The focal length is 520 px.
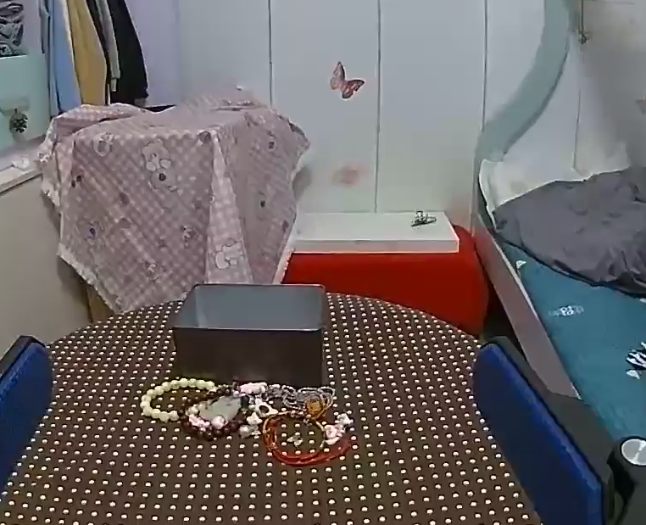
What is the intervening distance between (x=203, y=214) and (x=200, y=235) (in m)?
0.055

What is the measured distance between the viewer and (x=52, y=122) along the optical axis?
4.015 feet

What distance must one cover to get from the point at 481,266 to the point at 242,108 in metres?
0.948

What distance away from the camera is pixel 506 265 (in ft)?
4.972

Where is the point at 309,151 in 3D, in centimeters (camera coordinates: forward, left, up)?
(193.3, 5.0, 41.3)

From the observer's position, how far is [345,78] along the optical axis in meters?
1.821

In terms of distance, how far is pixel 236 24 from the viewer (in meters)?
1.757

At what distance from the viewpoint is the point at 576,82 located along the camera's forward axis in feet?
5.736

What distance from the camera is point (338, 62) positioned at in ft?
5.898

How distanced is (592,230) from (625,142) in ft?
2.345

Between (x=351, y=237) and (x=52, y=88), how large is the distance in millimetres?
1066

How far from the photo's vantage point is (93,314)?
4.676ft

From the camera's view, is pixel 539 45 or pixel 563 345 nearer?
pixel 563 345

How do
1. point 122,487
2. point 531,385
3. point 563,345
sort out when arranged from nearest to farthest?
point 531,385 → point 122,487 → point 563,345

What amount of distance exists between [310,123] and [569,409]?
1.886m

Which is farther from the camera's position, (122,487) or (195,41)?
(195,41)

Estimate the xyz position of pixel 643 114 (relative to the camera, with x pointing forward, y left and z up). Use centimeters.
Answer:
(176.2, -130.1, 53.5)

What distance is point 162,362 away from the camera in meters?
0.540

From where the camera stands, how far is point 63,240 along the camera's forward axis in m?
1.265

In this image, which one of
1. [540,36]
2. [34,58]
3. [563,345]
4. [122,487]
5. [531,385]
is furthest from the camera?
[540,36]

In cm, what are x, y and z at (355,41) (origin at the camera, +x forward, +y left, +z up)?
(176.5, -13.0, 78.2)

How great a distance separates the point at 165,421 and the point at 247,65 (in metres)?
1.625

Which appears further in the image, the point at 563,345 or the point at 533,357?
the point at 533,357
